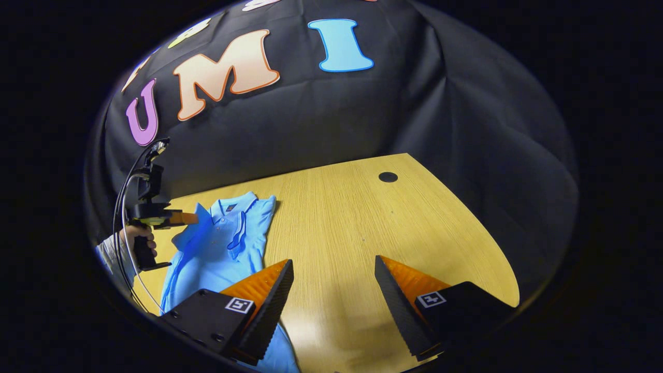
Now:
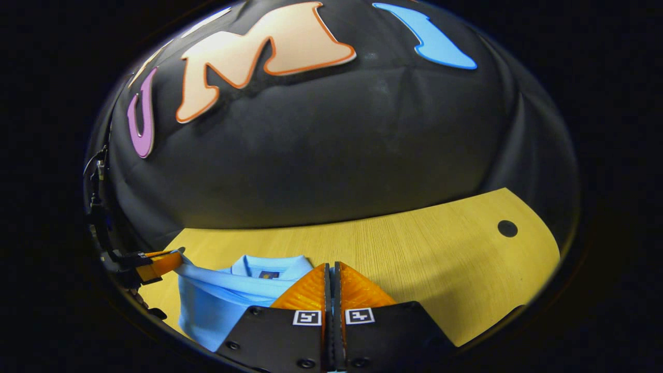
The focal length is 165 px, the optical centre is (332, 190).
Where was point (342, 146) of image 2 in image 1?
[272, 131]
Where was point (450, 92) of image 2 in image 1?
[342, 91]
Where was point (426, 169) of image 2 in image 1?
[324, 140]
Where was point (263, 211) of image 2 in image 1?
[231, 172]
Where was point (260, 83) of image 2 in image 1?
[228, 97]
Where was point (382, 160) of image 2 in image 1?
[294, 136]
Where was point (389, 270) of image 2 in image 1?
[295, 195]
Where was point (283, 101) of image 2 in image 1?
[241, 108]
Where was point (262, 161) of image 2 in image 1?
[231, 141]
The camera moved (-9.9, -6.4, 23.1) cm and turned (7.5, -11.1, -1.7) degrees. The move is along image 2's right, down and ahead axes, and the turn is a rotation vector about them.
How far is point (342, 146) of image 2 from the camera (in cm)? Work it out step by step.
Same point in image 1: (272, 131)
Lens distortion: too large to triangulate
Depth: about 25.8 cm
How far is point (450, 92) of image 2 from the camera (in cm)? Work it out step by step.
Same point in image 1: (342, 91)
Lens distortion: too large to triangulate
Depth: about 19.1 cm
